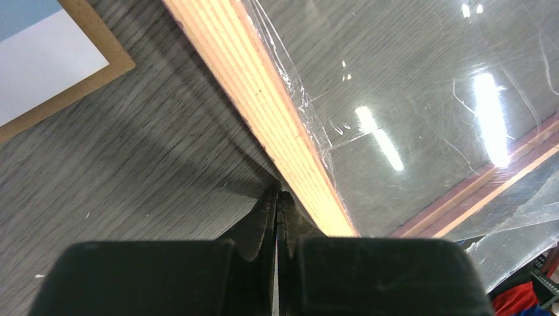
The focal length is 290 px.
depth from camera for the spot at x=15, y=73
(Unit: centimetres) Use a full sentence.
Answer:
The spot at x=15, y=73 lies at roughly 7.2 centimetres from the camera.
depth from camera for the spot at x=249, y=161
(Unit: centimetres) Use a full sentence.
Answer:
The spot at x=249, y=161 lies at roughly 13.1 centimetres from the camera.
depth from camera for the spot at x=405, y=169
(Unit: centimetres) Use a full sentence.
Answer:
The spot at x=405, y=169 lies at roughly 19.2 centimetres from the camera.
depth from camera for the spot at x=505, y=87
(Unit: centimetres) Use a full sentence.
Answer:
The spot at x=505, y=87 lies at roughly 18.6 centimetres from the camera.
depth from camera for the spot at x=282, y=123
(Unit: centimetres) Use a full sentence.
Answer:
The spot at x=282, y=123 lies at roughly 11.3 centimetres from the camera.
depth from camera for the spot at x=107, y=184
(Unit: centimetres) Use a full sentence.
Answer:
The spot at x=107, y=184 lies at roughly 10.7 centimetres from the camera.
